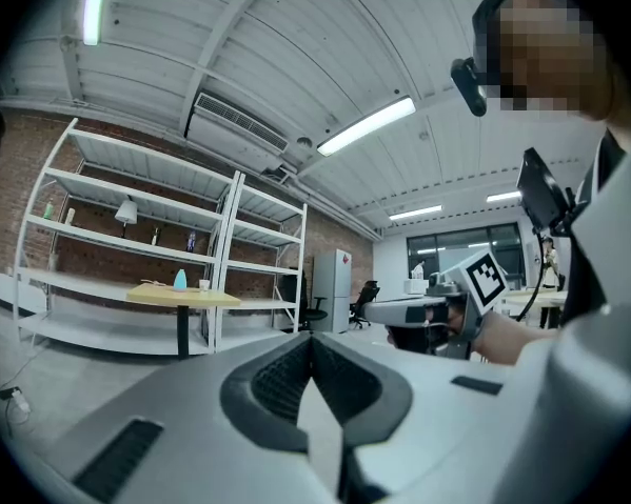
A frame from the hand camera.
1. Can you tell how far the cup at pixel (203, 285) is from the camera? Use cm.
93.4 centimeters from the camera.
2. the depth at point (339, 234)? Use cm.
About 400.6 centimeters.
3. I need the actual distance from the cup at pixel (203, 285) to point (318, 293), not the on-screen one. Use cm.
About 216.2 centimeters apart.
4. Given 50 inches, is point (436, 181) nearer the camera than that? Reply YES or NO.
NO
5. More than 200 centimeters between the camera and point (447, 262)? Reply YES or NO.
YES
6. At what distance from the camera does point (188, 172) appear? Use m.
1.267 meters or so.
